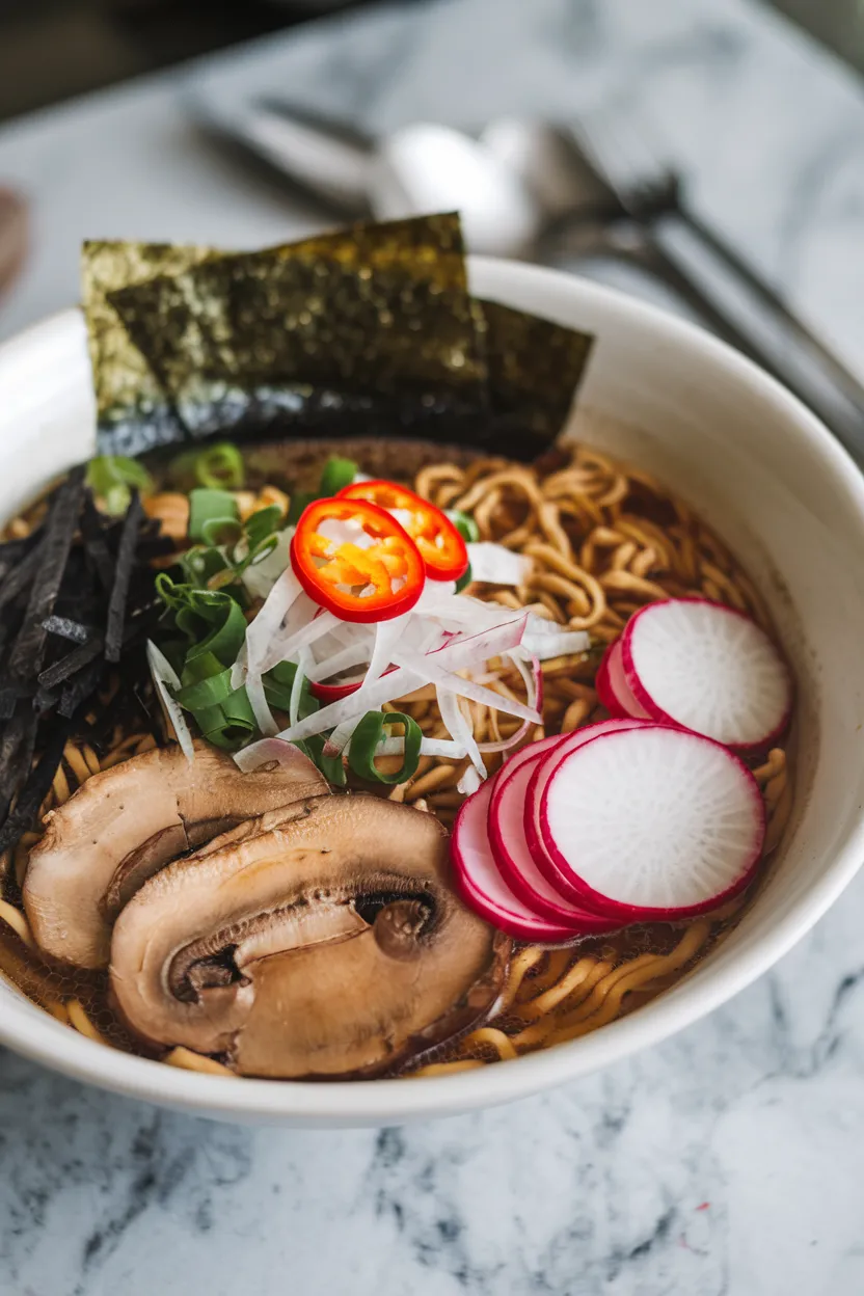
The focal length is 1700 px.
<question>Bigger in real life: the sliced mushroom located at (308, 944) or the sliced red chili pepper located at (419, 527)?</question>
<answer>the sliced mushroom</answer>
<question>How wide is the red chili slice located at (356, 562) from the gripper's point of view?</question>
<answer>approx. 24 mm</answer>
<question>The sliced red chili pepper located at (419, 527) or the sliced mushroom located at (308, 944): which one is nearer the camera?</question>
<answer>the sliced mushroom</answer>
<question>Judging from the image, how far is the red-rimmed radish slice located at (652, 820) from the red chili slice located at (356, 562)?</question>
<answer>approx. 66 mm</answer>
